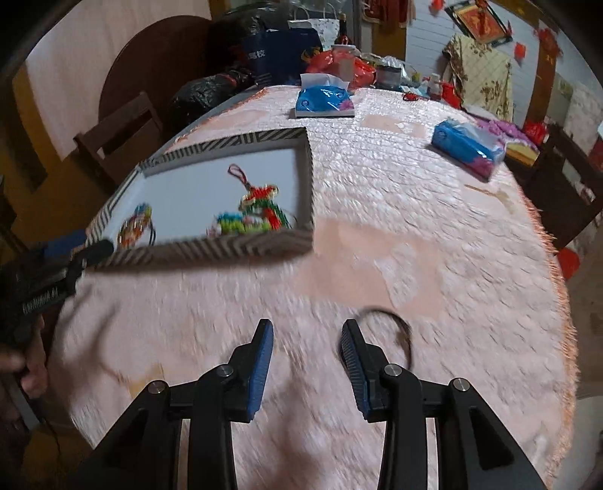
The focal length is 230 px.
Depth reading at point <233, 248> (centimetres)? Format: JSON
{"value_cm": 22.0}
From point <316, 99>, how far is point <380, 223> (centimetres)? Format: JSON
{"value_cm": 37.4}
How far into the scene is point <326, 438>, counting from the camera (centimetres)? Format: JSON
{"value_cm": 13.5}
